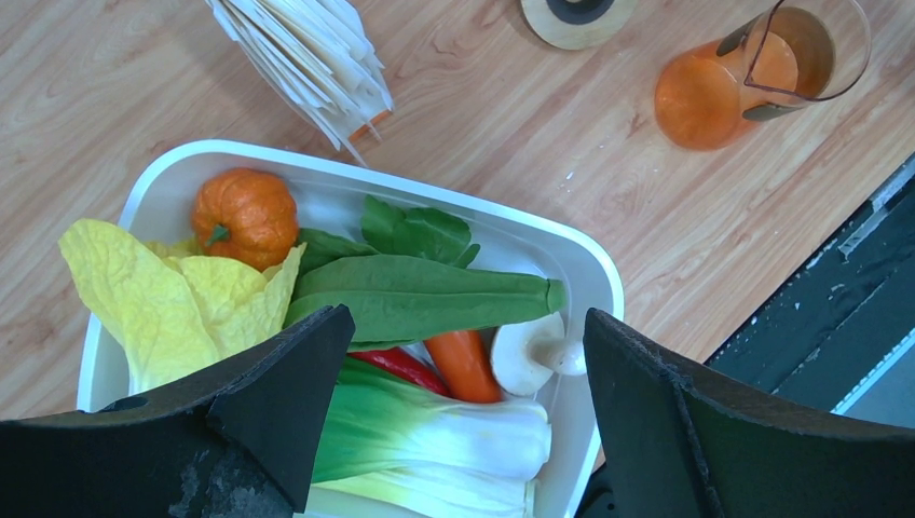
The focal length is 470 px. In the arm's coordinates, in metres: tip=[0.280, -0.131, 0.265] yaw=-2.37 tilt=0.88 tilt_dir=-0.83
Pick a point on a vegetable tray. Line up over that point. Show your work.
Vegetable tray: pixel (468, 324)
Going straight down, the gripper lands at: (451, 285)
Error right in the image ≈ 0.012 m
Error up in the image ≈ -0.027 m
Image right, in the arm's axes = (cos(yaw), sin(yaw)) = (cos(-2.37), sin(-2.37)) = (-0.717, -0.697)
Image up, in the arm's axes = (-sin(yaw), cos(yaw)) = (0.697, -0.717)
Move = error right · image right + error up · image up = 0.012 · (-0.717, -0.697) + (-0.027) · (0.697, -0.717) = (-0.027, 0.011) m
Target = tip + move = (0.280, -0.131) + (-0.027, 0.011) = (0.253, -0.120) m
Distance to move = √((-0.027)² + 0.011²) = 0.029 m
Lined up to begin with (within 0.02 m)? 0.029 ≥ 0.02, so no
